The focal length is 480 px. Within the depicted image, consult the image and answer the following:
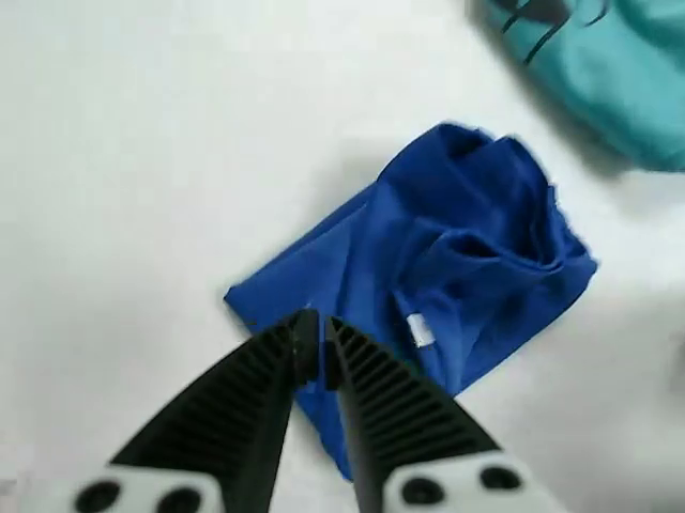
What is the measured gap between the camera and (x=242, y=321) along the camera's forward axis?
0.882 feet

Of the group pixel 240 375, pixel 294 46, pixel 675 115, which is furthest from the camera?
pixel 294 46

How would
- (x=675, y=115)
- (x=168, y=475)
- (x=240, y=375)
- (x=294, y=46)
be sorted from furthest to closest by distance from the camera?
(x=294, y=46) → (x=675, y=115) → (x=240, y=375) → (x=168, y=475)

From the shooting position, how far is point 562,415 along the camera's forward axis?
0.846 feet

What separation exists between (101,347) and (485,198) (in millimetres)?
224

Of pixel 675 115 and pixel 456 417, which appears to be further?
pixel 675 115

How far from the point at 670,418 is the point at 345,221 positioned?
0.200 meters

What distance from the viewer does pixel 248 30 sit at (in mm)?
273

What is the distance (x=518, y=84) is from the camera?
26.1 centimetres

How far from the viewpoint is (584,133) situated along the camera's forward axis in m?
0.258

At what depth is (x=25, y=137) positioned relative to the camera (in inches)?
11.04

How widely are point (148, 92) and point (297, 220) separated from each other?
113 millimetres

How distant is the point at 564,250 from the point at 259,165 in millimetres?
165

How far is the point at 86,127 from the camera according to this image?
0.278 m

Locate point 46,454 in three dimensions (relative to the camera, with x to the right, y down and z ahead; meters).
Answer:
(-0.169, 0.113, 0.276)

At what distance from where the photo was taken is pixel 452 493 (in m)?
0.072

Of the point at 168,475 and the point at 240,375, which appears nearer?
the point at 168,475

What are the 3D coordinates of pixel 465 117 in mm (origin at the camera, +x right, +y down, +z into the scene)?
(67, -76, 263)

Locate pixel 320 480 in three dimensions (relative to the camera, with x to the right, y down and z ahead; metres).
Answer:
(-0.012, 0.123, 0.267)

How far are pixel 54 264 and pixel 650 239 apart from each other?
0.327 metres

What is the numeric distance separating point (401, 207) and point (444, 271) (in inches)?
1.67

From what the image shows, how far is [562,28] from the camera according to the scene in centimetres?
23.7

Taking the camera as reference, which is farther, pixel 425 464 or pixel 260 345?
pixel 260 345
